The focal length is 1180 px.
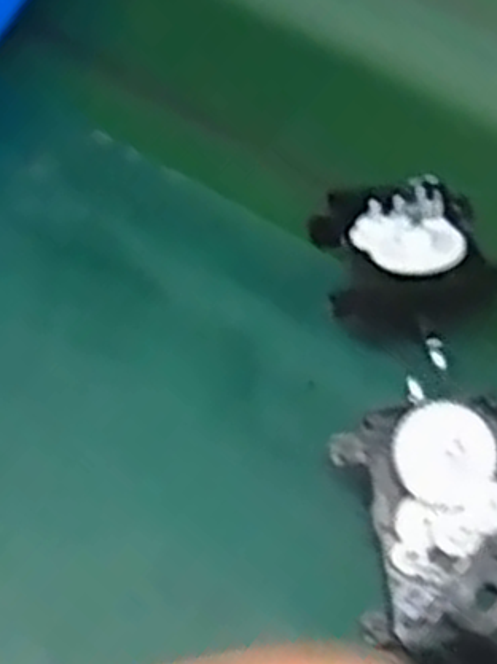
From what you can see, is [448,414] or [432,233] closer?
[448,414]

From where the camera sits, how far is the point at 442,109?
797 millimetres

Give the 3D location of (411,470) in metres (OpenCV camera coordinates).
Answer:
(0.066, 0.056, 0.477)

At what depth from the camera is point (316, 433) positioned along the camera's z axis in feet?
1.75

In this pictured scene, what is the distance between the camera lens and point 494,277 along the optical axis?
1.754 feet

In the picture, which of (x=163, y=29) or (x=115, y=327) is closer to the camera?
(x=115, y=327)

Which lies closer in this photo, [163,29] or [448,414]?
[448,414]

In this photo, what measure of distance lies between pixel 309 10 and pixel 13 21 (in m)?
0.21

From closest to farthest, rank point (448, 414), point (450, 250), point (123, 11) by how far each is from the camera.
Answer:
point (448, 414) → point (450, 250) → point (123, 11)

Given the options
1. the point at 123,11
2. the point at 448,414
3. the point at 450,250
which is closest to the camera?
the point at 448,414

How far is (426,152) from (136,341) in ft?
1.05

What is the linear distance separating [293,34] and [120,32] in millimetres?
124

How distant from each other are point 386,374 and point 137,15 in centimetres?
31.6

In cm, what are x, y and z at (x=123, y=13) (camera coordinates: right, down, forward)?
(-7.6, -19.5, 72.0)

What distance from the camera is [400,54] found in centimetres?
80.1

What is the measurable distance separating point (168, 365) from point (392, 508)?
131 mm

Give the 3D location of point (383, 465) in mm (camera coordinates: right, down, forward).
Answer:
(56, 55, 492)

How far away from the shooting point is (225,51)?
2.487 feet

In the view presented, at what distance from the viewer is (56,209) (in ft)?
1.89

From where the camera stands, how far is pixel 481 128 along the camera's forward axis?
798 millimetres

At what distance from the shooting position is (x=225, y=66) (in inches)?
29.92

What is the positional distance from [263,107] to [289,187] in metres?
0.06

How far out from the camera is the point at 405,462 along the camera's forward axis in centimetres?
47.9
